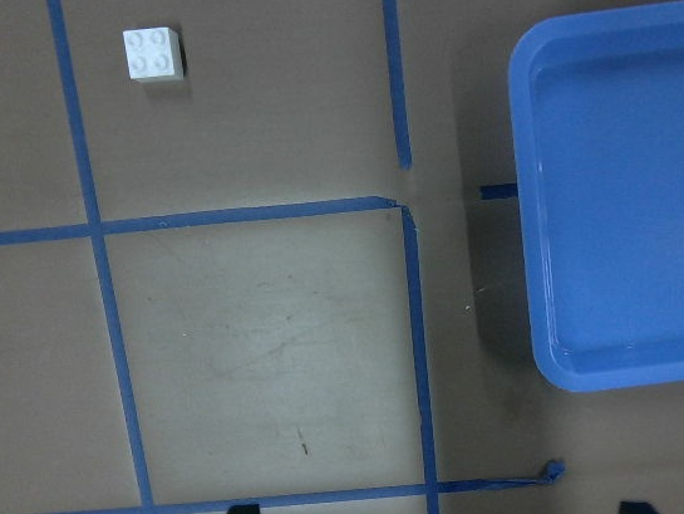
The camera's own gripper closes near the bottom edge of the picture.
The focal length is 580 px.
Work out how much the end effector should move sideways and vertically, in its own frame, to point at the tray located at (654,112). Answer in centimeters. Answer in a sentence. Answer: The alignment correction needed for the tray located at (654,112) in gripper coordinates is 17.7 cm right and 16.6 cm up.
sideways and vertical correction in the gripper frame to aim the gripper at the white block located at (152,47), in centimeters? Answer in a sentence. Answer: The alignment correction needed for the white block located at (152,47) in the gripper's own frame is 18.5 cm left and 20.8 cm up.
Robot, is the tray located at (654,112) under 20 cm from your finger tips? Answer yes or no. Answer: no
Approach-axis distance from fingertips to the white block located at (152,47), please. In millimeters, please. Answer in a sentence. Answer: Along the tool axis, the white block located at (152,47) sits beyond the tool tip by 270 mm.
